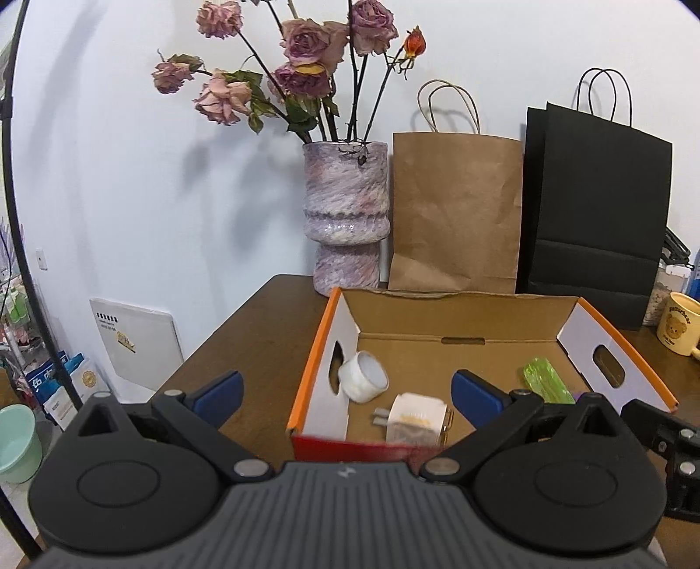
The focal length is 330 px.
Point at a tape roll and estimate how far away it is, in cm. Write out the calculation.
Position in the image: (363, 378)
Opposite edges: (348, 360), (376, 396)
Span in the image = √((376 - 348)² + (396 - 360)²) = 46 px
Real span ≈ 4.2 cm
Depth = focal length · real span / span in the image = 330 · 4.2 / 46 = 30.1 cm
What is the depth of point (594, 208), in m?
0.365
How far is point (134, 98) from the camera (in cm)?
55.4
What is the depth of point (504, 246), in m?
0.458
